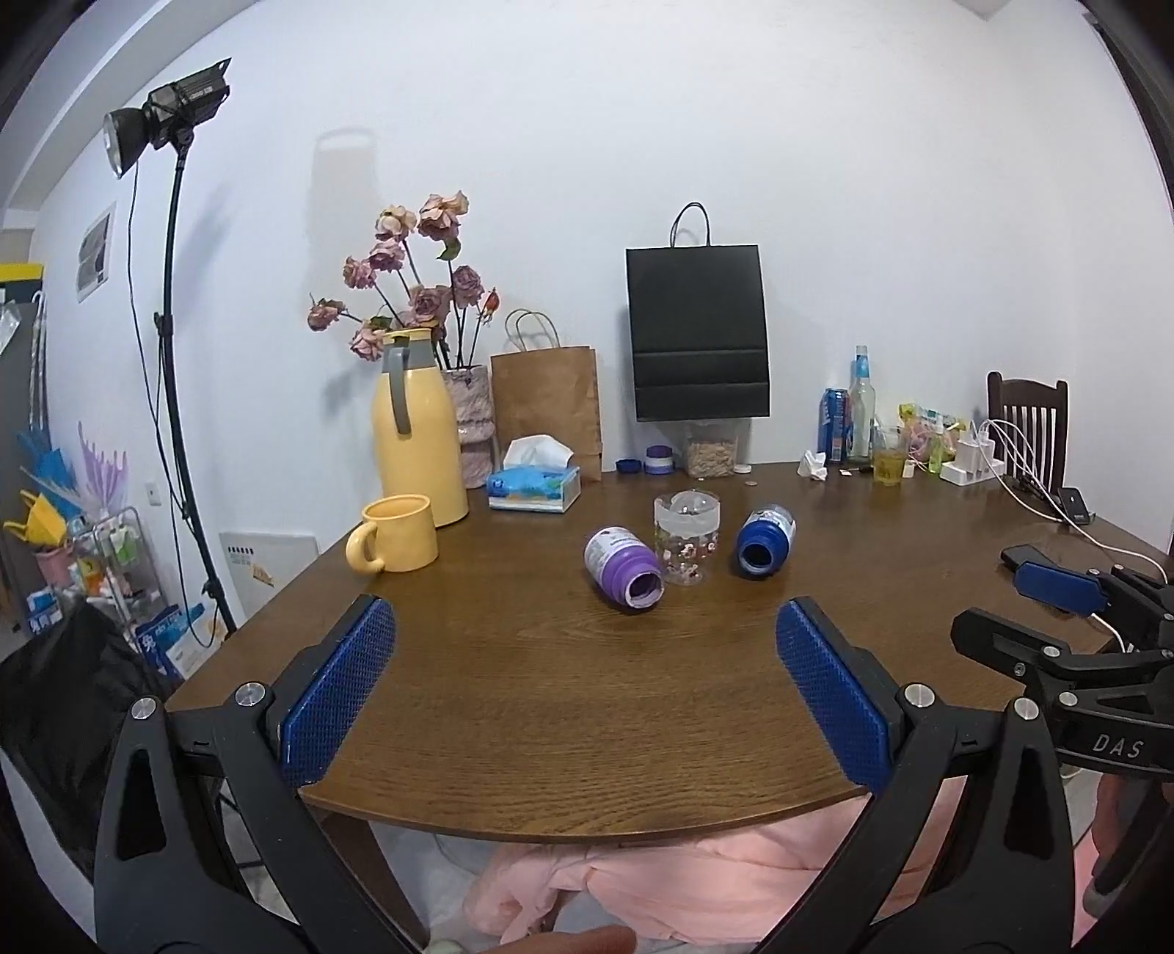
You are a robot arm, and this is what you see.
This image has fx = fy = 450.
Q1. Packing a shelf left to right in the order shown in the photo, does the purple bottle seen at x=624, y=567 go in before or after the yellow mug seen at x=396, y=543?
A1. after

Q2. A crop window starts centred on the image; to bring it closer to the blue bottle seen at x=765, y=541, should it slide left or right?
A2. right

Q3. Measuring horizontal pixel position from the image's left edge, is the yellow mug seen at x=396, y=543 farther from that edge than the purple bottle seen at x=624, y=567?
A3. no

Q4. For the blue bottle seen at x=765, y=541 to come early in a sideways sweep across the picture, which side should the sweep start on, right or left?
A4. right

